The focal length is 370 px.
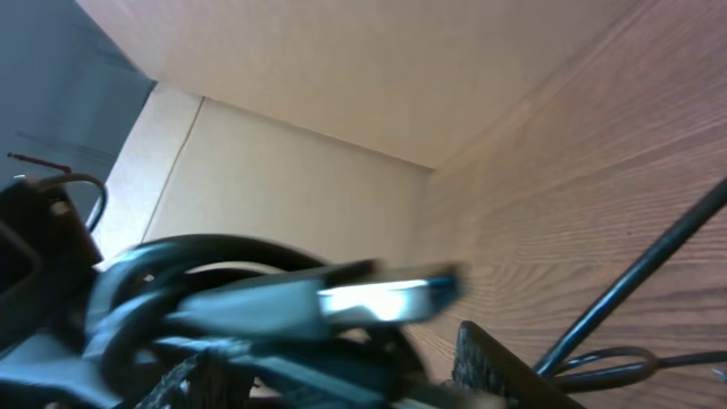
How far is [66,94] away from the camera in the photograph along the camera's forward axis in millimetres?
3239

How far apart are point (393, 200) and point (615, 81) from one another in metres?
0.683

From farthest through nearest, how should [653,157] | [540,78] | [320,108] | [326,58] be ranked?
[320,108], [326,58], [540,78], [653,157]

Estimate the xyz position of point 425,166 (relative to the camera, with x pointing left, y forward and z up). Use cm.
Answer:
(-16.8, 95.9, 9.4)

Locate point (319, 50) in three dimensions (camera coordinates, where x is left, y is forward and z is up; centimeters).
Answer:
(6.4, 57.7, 23.9)

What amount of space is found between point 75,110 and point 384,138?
357.8 centimetres

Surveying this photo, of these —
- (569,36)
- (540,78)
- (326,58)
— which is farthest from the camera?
(326,58)

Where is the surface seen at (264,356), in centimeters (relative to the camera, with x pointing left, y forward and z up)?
(2.5, 9.4, -3.9)

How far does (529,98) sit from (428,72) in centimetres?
15.2

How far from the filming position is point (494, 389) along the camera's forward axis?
0.069 metres

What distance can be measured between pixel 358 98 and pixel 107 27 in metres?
0.499

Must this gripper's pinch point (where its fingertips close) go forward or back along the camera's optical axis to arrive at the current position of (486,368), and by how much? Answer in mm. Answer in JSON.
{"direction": "back", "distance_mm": 23}

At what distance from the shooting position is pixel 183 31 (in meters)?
0.629

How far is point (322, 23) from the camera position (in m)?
0.511

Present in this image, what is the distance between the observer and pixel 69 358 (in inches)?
5.09

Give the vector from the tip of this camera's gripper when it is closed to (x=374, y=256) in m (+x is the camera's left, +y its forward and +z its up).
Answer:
(-0.037, 0.888, -0.107)

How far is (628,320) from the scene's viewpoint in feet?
0.898

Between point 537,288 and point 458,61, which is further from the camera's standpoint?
point 458,61

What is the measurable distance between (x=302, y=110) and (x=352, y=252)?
15.23 inches

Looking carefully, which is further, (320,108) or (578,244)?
(320,108)

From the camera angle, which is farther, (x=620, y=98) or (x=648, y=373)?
(x=620, y=98)

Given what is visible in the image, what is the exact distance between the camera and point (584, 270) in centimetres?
33.4

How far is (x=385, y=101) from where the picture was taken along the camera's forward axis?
0.682 meters

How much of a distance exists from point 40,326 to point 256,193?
0.838 metres

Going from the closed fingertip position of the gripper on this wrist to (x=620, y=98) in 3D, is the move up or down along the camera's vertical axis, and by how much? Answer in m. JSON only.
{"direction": "up", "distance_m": 0.133}

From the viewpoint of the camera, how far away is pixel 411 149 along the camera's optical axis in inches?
34.34

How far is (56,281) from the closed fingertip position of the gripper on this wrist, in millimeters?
155
